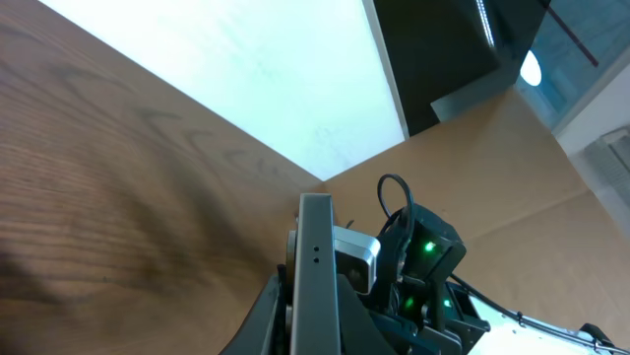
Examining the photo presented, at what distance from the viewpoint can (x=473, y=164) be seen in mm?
1086

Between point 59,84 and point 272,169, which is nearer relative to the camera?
point 59,84

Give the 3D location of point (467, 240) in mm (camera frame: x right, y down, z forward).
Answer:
(486, 202, 1036)

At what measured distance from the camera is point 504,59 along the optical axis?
971 mm

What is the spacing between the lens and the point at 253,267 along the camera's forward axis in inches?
21.36

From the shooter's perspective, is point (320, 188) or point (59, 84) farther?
point (320, 188)

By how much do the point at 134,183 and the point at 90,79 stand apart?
0.143 metres

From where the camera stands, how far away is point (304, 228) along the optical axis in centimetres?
8.8

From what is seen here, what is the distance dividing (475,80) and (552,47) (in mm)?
2642

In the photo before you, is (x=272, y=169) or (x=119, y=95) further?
(x=272, y=169)

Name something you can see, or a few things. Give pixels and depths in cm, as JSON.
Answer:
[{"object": "phone", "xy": [317, 261], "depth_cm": 8.0}]

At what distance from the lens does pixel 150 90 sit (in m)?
0.498

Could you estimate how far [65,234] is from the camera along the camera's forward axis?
282mm

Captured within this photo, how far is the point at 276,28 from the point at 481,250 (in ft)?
2.948

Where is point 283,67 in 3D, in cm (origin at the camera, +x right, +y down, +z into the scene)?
(-6.9, -22.0, 63.9)

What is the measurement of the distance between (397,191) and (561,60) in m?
2.762

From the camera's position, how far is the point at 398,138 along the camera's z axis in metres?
1.178

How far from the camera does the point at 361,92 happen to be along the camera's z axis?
835 mm
